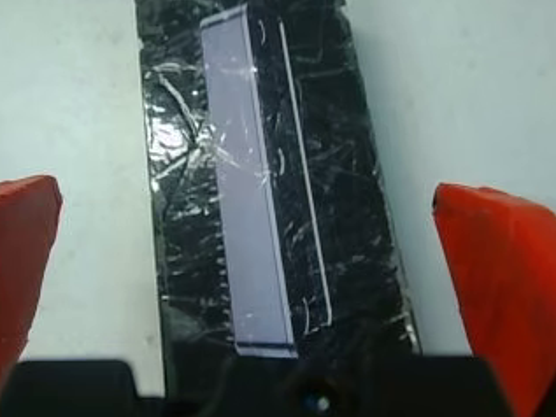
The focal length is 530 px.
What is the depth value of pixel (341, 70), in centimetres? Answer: About 13.2 centimetres
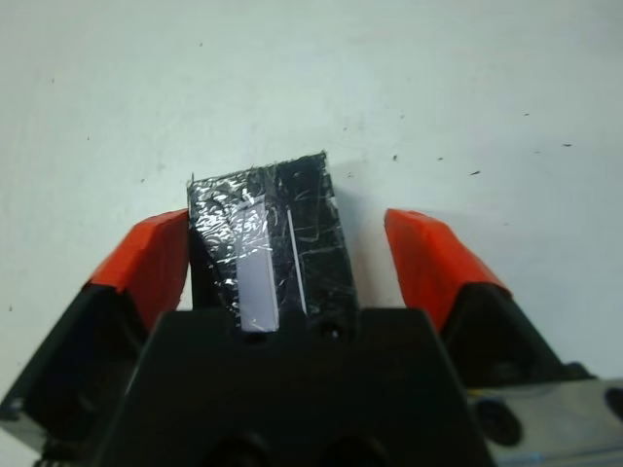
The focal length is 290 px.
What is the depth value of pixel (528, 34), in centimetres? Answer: About 13.9 centimetres
